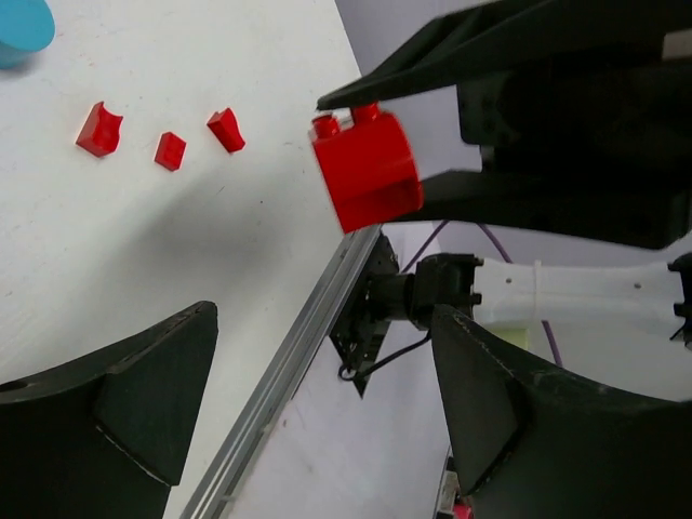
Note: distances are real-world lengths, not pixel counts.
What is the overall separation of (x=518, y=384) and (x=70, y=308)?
0.263 metres

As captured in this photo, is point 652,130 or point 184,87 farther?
point 184,87

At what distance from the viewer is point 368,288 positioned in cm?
56.1

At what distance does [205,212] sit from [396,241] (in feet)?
1.261

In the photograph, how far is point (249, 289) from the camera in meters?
0.388

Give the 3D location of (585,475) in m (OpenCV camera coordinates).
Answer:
(0.034, 0.029, 0.058)

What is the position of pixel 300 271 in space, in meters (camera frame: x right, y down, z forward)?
(-0.041, 0.009, 0.457)

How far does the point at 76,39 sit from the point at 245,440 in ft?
1.076

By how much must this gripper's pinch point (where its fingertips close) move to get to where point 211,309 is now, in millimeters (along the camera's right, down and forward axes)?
(-38, -1, -4)

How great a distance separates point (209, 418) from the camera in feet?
1.114

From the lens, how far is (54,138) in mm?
252

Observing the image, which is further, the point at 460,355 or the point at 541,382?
the point at 460,355

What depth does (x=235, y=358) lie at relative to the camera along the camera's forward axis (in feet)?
1.208

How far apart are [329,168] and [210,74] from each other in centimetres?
26.8

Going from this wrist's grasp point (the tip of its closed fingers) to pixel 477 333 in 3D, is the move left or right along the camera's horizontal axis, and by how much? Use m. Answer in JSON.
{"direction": "right", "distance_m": 0.042}

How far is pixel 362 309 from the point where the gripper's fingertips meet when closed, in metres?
0.406

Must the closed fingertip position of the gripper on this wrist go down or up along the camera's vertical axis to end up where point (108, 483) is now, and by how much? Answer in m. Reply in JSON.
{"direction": "down", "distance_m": 0.026}

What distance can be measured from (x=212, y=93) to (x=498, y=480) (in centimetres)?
36.6

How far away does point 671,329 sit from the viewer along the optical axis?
1.313 ft

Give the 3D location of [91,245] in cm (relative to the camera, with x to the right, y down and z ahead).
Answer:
(-15.7, -1.1, 26.8)

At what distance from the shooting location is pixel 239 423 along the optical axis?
14.47 inches

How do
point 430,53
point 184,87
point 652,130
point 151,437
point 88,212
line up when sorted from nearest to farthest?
point 151,437 < point 652,130 < point 430,53 < point 88,212 < point 184,87

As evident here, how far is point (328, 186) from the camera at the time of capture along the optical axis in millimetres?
156

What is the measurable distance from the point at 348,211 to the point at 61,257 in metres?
0.190

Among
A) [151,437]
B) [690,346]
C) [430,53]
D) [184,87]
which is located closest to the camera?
[151,437]

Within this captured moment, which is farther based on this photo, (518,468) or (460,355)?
(460,355)

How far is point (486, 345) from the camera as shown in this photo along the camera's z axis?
0.101 m
